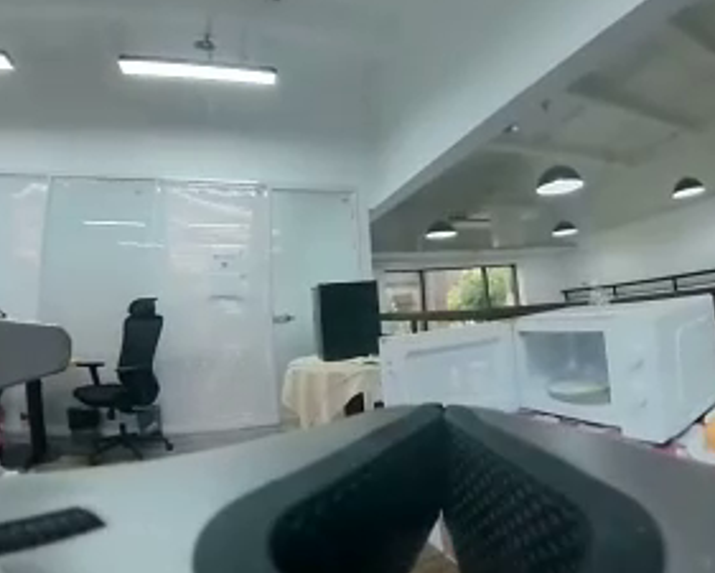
Looking through the camera, the point at <670, 1> is about 0.90 m away.
The camera sees the point at <171, 151> at a depth of 3.60 m.
The range from the camera to the point at <250, 148> is 3.82 m.
The distance separating the point at <250, 148> and the point at <171, 383> is roughly 2.40 m.
Going straight from the point at <171, 151> to the point at <212, 105> covers 0.63 m.
